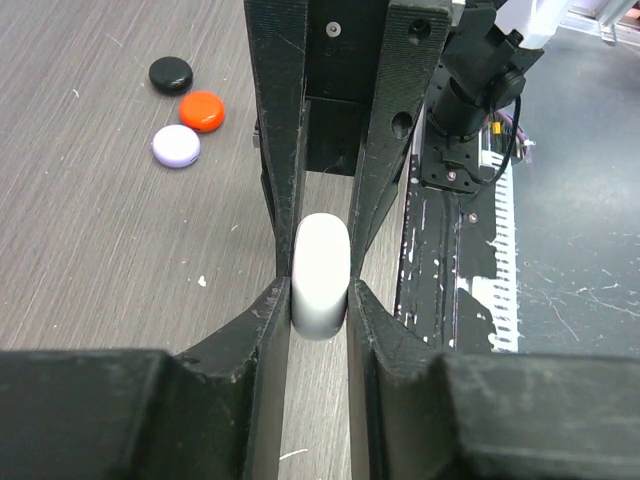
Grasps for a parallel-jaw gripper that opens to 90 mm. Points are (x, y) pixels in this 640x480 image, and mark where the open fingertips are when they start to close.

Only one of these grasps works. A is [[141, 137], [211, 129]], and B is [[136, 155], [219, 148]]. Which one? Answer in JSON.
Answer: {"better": "B", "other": "slips"}

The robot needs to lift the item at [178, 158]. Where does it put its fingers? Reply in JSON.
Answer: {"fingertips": [[145, 158], [209, 143]]}

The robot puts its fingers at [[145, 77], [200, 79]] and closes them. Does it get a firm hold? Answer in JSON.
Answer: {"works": true}

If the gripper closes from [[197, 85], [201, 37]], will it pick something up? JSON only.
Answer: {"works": false, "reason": "slips"}

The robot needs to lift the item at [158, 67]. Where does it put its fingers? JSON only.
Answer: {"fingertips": [[142, 85], [202, 75]]}

